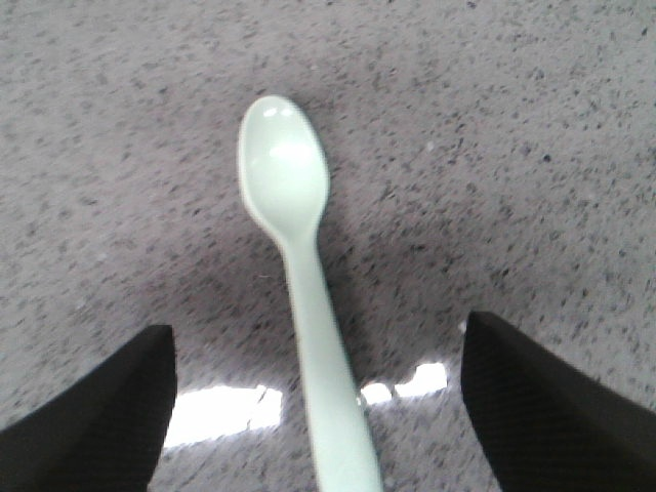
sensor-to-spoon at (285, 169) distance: 190 millimetres
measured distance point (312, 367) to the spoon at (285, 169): 74 millimetres
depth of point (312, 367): 186 millimetres
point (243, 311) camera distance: 196 millimetres
